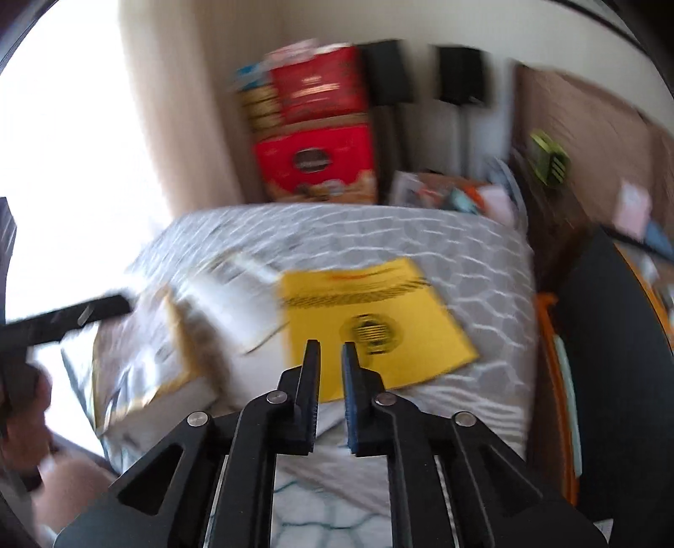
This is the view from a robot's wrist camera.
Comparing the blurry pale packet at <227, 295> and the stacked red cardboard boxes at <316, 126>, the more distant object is the stacked red cardboard boxes.
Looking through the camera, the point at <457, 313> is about 0.19 metres away.
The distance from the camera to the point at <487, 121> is 0.76 metres.
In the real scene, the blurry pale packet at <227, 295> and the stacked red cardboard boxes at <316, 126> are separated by 0.61 metres, point to point.
